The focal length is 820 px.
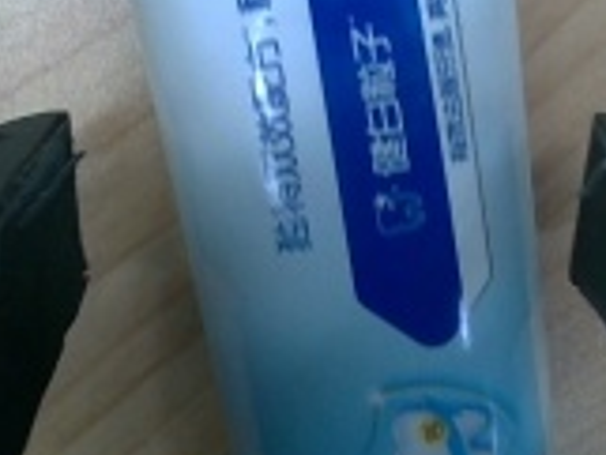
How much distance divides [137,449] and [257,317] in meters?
0.046

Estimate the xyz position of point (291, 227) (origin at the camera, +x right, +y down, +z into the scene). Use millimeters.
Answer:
(-1, 0, 84)

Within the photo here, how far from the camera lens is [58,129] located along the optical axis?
9.8 cm

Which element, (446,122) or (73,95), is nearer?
(446,122)

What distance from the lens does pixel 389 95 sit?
0.080m

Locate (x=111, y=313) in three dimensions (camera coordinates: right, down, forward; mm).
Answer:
(-27, 12, 116)

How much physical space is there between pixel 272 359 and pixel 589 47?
60 mm

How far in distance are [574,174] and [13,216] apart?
0.074 m

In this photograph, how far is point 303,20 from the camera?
7.9 centimetres

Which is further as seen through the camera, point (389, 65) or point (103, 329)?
point (103, 329)

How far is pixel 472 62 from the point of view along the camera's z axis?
8.1 cm

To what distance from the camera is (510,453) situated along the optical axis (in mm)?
89

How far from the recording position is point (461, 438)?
0.286ft

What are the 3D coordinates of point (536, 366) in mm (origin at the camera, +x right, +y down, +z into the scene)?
(25, 15, 89)

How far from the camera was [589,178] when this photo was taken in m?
0.094

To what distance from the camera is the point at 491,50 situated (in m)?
0.081

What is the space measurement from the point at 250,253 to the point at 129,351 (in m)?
0.041

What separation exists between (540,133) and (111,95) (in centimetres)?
5.8

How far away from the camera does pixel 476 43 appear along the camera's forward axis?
0.264 ft

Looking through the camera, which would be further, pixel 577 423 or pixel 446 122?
pixel 577 423
